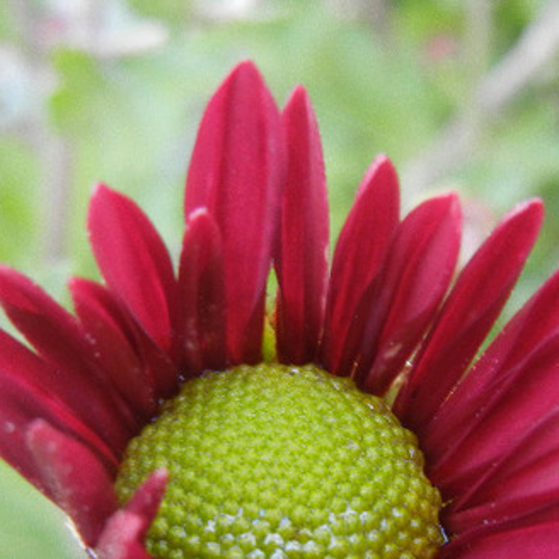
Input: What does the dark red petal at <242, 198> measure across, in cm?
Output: Around 0.5 cm.
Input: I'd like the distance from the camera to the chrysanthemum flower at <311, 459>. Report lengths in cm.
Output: Around 9.9 cm.
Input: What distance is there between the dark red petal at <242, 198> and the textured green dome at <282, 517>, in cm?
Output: Around 1.9 cm.
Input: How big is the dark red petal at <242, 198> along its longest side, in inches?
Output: Around 0.7 in.
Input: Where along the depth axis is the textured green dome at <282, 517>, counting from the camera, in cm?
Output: Around 9.7 cm.
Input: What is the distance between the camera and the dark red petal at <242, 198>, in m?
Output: Around 0.095 m.
